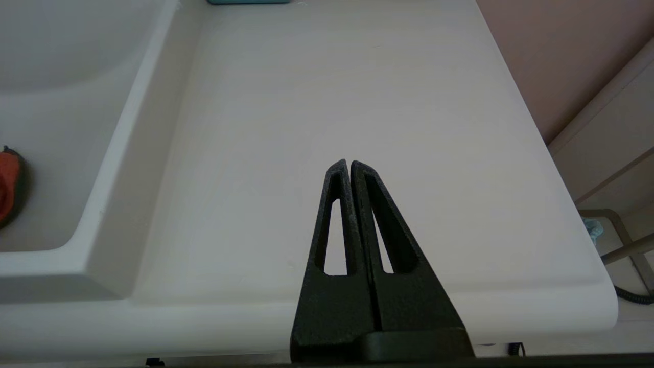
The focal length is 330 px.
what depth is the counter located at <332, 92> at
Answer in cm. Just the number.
36.7

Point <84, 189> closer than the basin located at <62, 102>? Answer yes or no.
yes

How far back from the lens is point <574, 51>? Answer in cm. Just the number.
62.6

